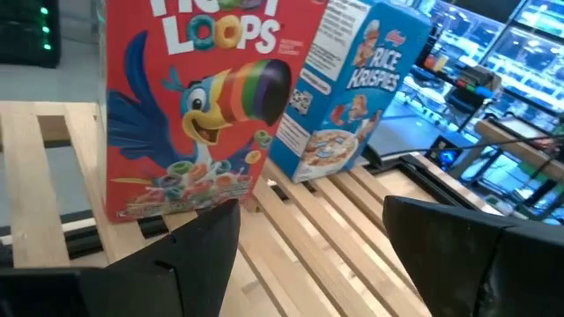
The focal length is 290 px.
(1) quick check: the box at <373, 32> left or right of the tool tip
Solution: I'd say right.
(2) Determine the vertical component, in the gripper camera image, of the box at <373, 32>'s offset from the gripper's pointing line.
Solution: Around 2.7 inches up, I think.
